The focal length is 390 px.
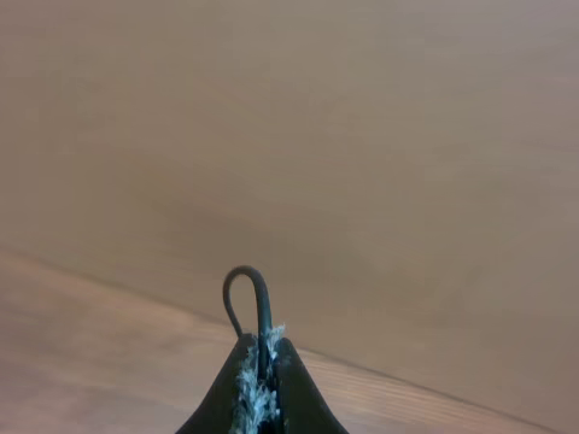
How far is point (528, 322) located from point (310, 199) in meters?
0.373

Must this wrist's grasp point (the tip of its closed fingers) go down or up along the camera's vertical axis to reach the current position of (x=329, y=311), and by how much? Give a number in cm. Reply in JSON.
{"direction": "down", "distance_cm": 11.9}

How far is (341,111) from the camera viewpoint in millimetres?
419

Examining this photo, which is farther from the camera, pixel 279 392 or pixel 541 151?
pixel 541 151

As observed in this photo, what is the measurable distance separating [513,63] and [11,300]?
30.14 inches

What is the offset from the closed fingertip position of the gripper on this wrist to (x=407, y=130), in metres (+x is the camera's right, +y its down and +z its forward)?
(0.130, -0.125, 0.326)

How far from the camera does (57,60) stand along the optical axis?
17.13 inches

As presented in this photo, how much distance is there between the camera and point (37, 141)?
513 mm

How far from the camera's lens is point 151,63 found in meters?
0.420

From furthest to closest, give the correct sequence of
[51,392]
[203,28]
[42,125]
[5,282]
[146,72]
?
[5,282]
[51,392]
[42,125]
[146,72]
[203,28]

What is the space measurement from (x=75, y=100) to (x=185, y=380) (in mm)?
440

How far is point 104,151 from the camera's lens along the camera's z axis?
1.659 ft

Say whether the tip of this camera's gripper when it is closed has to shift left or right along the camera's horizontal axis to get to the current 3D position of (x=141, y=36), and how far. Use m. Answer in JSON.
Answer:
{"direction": "left", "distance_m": 0.150}

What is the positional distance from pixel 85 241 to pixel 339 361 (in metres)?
0.490

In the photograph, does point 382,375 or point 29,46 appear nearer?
point 29,46

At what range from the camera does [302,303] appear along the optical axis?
634 millimetres

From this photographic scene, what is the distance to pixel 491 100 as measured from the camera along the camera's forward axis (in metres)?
0.387

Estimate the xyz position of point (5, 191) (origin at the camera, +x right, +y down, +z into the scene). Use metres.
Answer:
(-0.440, -0.040, 0.582)

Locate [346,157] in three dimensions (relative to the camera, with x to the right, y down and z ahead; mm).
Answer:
(65, -68, 454)

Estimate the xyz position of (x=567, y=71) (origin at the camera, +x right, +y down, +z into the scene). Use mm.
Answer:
(248, -130, 359)

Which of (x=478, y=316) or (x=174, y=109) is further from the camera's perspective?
(x=478, y=316)

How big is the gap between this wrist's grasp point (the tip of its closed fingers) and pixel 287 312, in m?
0.576

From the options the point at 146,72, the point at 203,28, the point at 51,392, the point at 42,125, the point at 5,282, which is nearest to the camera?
the point at 203,28

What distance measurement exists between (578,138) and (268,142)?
0.316 metres

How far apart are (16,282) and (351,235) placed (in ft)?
1.874

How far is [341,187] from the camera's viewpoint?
48.1 cm

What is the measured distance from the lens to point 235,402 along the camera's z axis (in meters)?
0.062
